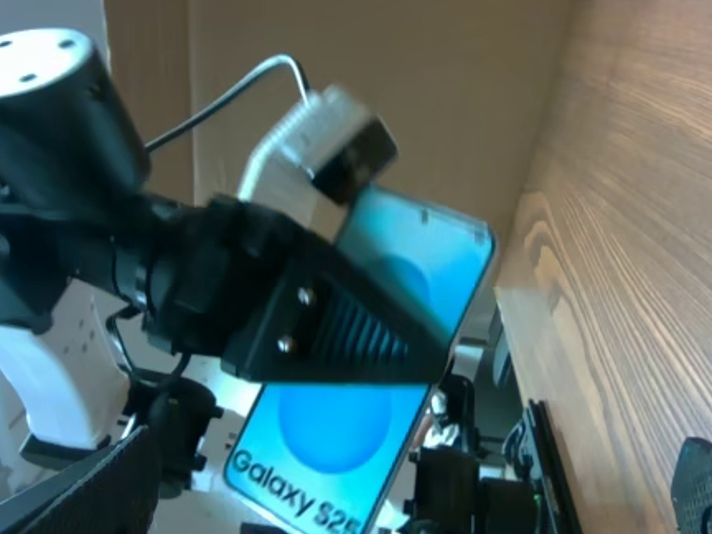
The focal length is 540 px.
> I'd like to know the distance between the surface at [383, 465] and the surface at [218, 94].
around 86.0 cm
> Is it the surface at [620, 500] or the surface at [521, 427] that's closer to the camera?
the surface at [620, 500]
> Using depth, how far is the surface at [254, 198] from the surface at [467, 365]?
around 237.0 cm
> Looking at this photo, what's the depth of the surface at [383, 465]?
around 21.2 cm
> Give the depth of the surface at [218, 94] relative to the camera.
around 94.7 cm
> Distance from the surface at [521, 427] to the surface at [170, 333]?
around 53.0 cm
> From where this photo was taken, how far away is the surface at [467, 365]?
around 248.1 cm
